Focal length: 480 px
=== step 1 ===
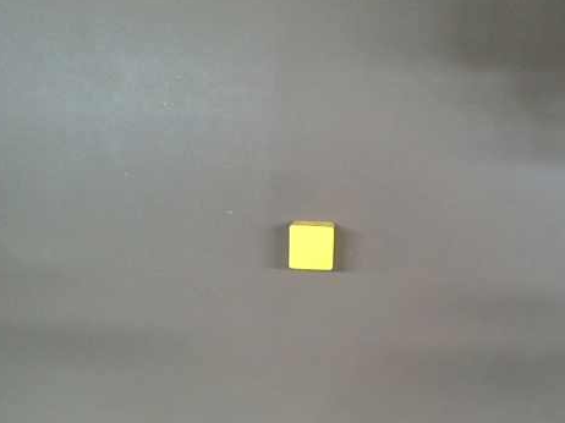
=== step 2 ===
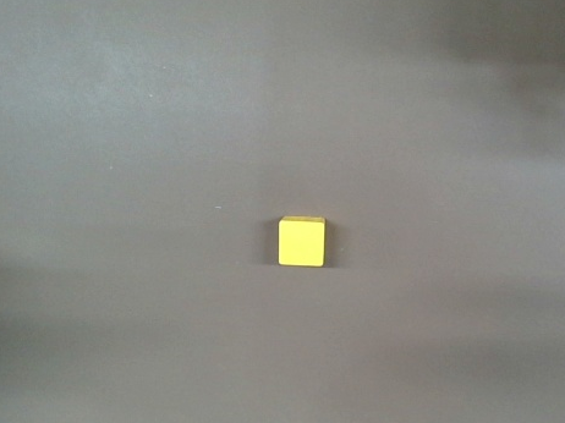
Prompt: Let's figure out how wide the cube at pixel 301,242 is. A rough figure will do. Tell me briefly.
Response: Something like 54 millimetres.

